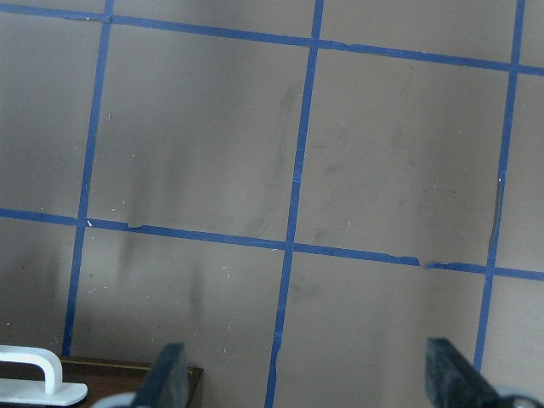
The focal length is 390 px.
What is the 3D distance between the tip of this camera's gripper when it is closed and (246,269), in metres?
0.302

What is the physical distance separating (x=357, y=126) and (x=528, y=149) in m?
0.201

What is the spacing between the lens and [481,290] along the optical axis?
461 millimetres

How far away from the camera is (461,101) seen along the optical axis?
45.6 cm

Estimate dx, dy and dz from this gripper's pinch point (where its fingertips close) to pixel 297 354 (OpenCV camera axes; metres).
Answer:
(0.017, 0.117, 0.300)

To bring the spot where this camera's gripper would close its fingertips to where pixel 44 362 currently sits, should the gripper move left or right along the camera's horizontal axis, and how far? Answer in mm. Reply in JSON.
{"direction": "left", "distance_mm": 206}

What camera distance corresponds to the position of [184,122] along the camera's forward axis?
1.492 ft

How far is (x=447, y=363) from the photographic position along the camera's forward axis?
0.415 ft

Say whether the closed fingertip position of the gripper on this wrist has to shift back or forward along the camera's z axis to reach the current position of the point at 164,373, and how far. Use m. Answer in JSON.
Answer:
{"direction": "back", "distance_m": 0.039}

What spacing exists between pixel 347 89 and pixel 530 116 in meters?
0.216

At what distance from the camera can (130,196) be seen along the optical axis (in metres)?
0.456

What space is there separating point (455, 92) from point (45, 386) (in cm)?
51.0

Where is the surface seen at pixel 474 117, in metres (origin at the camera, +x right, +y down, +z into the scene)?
(0.234, -0.102, 0.457)

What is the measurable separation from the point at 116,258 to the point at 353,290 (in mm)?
278

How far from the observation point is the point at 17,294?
457mm

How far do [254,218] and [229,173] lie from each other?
0.059m

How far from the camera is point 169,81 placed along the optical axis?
454 mm

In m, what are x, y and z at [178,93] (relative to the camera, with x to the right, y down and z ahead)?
(-0.109, -0.128, 0.454)

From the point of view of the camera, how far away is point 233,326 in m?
0.460

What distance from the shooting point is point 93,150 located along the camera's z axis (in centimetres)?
45.5

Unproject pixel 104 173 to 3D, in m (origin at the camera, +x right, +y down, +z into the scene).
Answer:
(-0.194, -0.037, 0.455)

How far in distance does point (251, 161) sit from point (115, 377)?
10.95 inches
